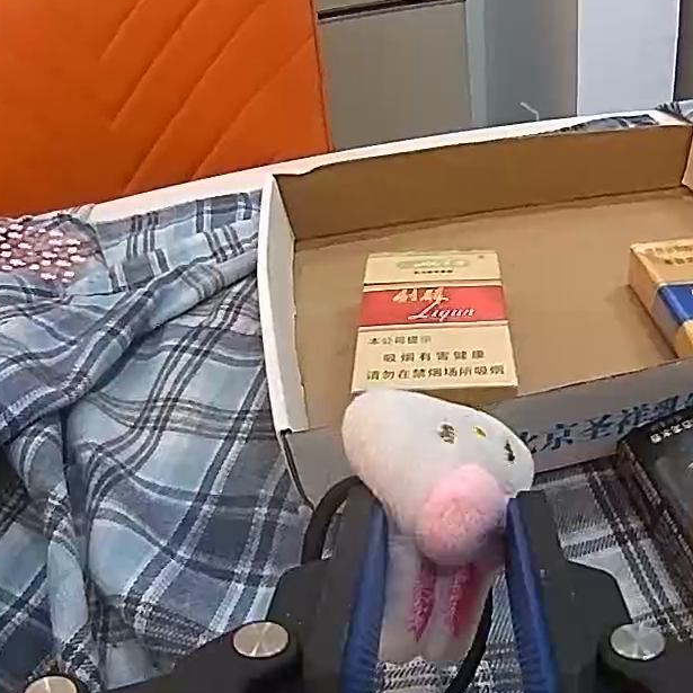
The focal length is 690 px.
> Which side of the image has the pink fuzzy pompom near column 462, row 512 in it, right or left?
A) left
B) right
B)
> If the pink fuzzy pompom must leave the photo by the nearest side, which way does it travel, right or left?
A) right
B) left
A)
